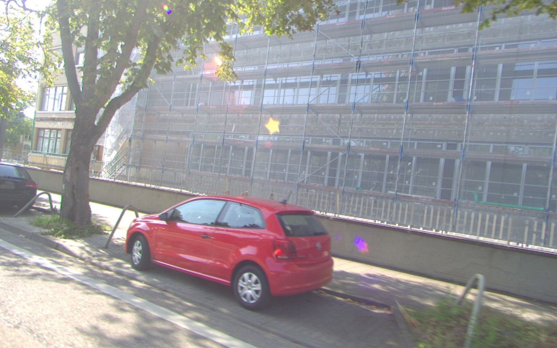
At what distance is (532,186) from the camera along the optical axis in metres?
14.3

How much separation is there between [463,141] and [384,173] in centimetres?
419

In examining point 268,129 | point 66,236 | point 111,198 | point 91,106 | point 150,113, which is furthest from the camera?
point 150,113

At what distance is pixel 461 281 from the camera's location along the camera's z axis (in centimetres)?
748

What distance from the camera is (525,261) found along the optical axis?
6.89 meters

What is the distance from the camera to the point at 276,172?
1973 cm

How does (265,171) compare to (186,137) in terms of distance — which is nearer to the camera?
(265,171)

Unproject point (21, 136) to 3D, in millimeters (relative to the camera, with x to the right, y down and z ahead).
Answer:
(-50759, -7140, 76314)

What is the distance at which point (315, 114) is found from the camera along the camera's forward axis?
18729mm

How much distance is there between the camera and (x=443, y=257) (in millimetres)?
7748

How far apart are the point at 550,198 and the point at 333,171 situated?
8.87 meters

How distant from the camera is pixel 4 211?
1110 centimetres

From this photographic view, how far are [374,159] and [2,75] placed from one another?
1715 cm

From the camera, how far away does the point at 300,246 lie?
4.97m

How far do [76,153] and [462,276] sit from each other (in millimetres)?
9055

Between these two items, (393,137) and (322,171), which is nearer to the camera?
(393,137)

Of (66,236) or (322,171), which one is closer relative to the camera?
(66,236)

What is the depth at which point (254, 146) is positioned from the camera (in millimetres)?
20790

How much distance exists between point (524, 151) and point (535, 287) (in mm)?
8411

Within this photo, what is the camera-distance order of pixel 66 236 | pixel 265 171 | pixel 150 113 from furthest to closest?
pixel 150 113
pixel 265 171
pixel 66 236

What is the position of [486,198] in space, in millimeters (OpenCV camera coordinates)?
(8944, 990, 15130)

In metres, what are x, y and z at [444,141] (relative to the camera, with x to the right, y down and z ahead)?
(7.66, -1.42, 16.42)

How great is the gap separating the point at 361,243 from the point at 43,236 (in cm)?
693
